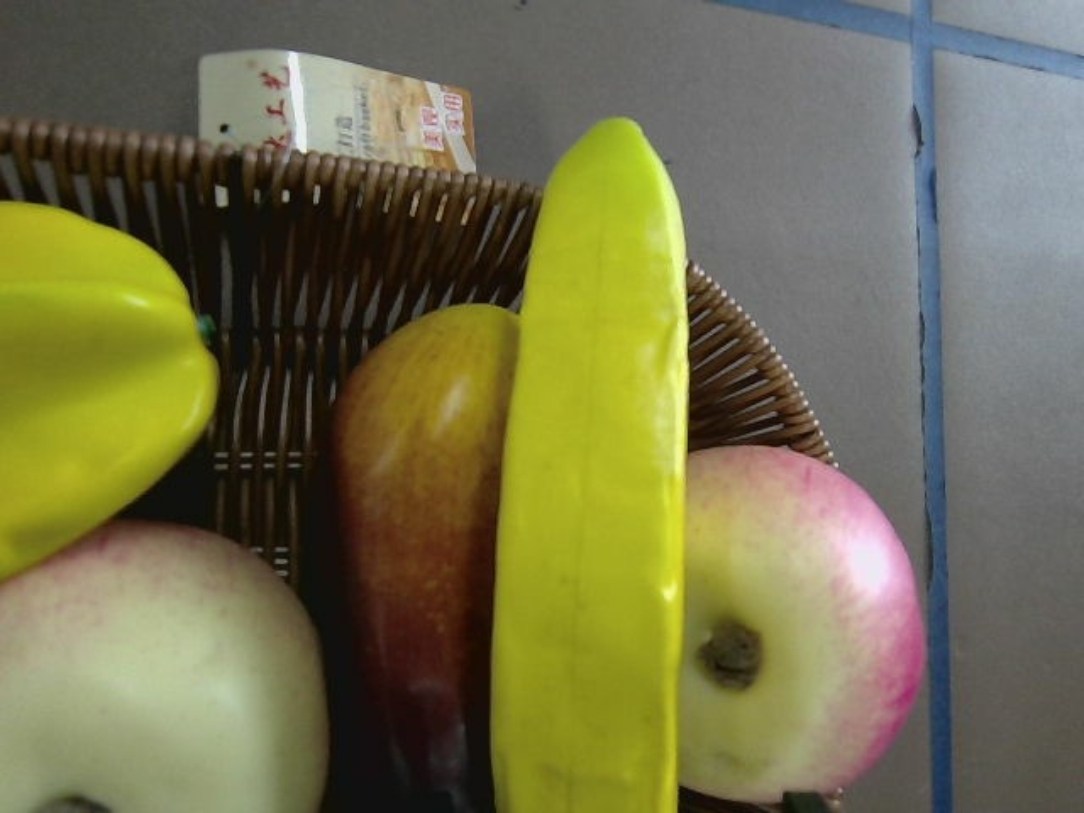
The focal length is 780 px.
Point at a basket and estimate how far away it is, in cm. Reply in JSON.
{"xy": [341, 222], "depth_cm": 17.7}
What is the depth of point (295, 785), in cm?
13.7
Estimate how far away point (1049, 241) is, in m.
0.313
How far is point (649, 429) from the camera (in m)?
0.134
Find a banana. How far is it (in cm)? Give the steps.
Position in the image: (593, 510)
Edges: (504, 464), (685, 468)
Apparent span = sqrt((685 - 504)^2 + (468 - 464)^2) = 181 px
True span: about 3.2 cm
Distance from the camera = focal length * true span / apparent span = 780 * 3.2 / 181 = 13.8 cm
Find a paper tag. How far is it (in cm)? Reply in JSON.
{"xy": [341, 105], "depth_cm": 20.7}
